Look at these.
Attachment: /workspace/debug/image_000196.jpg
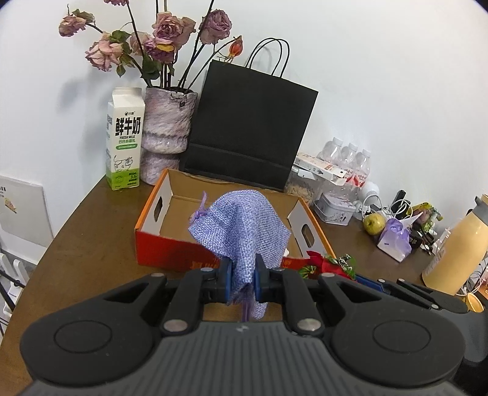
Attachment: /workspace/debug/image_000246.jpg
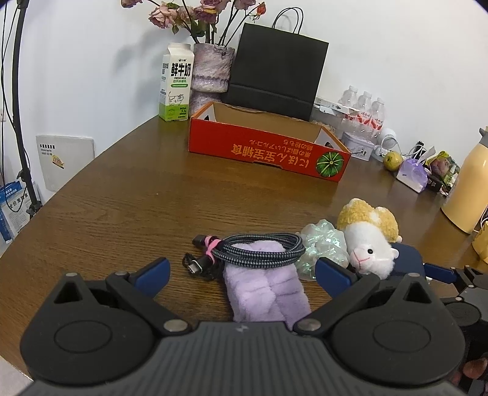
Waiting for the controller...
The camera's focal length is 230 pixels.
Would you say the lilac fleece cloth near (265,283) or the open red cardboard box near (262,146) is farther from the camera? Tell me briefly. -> The open red cardboard box.
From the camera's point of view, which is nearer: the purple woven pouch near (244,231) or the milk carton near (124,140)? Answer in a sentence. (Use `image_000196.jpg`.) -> That would be the purple woven pouch.
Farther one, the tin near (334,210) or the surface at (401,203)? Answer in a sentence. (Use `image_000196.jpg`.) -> The farther one is the surface at (401,203).
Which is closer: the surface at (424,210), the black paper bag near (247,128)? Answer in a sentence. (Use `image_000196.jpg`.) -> It looks like the black paper bag near (247,128) is nearer.
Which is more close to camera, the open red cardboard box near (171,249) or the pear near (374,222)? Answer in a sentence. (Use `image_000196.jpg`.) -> The open red cardboard box is closer to the camera.
